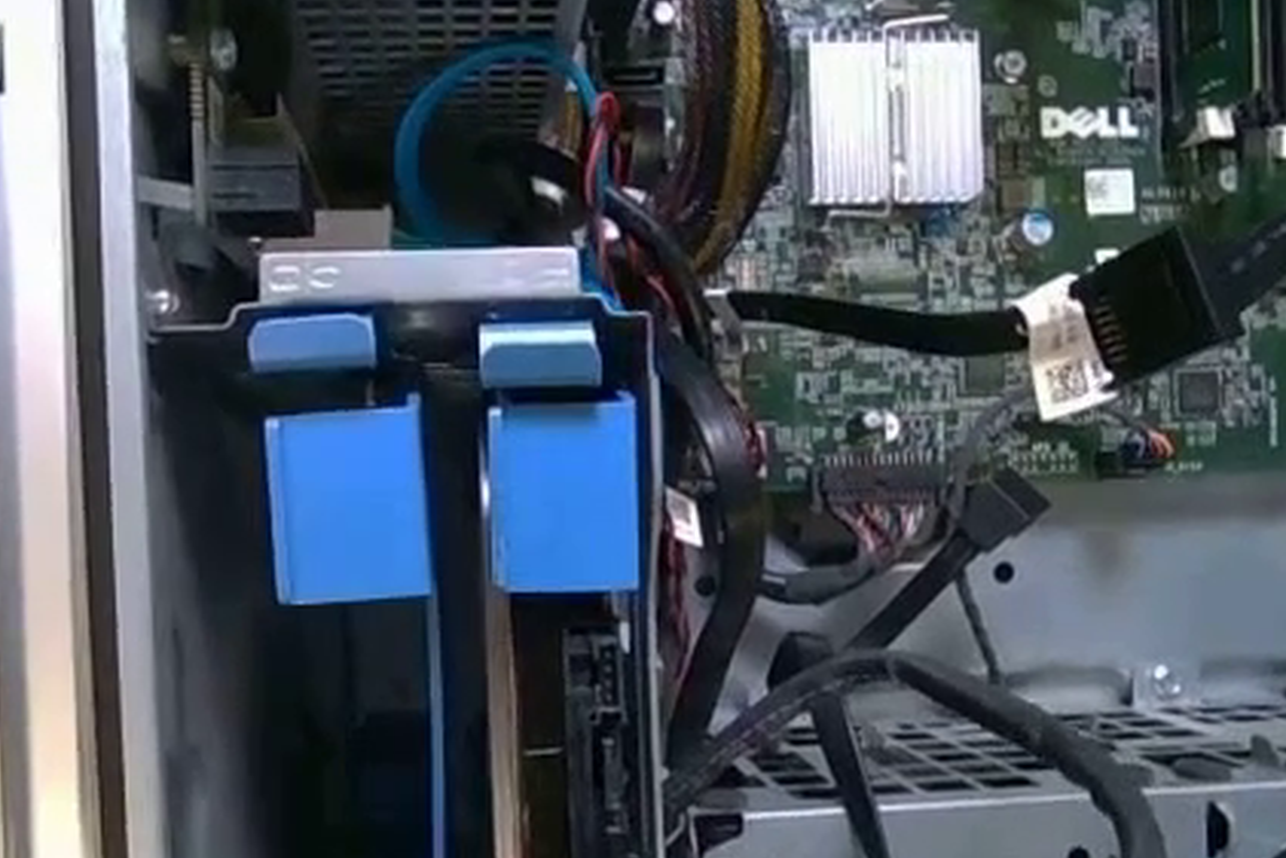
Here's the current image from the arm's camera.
the connector near x=1156, y=316 breadth	0.6 inches
camera range to the connector near x=1156, y=316	5.2 inches
